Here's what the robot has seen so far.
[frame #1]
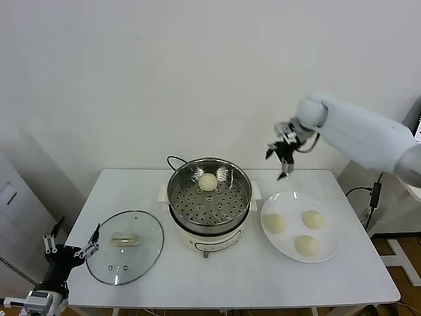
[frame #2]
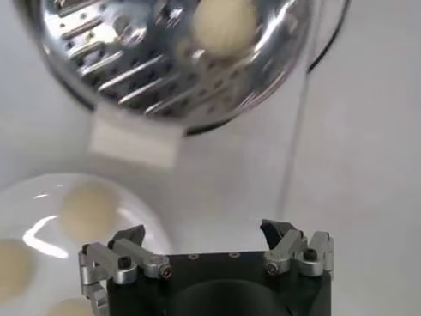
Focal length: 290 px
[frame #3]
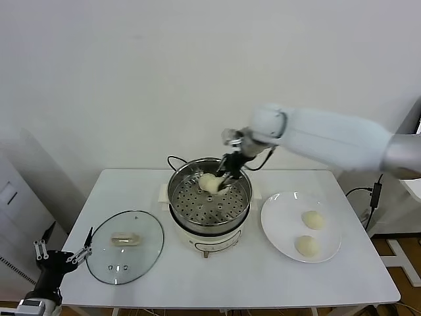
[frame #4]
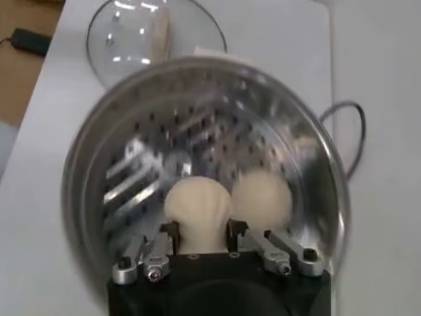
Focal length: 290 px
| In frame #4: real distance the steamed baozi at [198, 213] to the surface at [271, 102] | 7 inches |
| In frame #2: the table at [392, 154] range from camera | 21 inches |
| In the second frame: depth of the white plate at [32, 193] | 15 inches |
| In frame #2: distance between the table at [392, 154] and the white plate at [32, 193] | 24 inches |
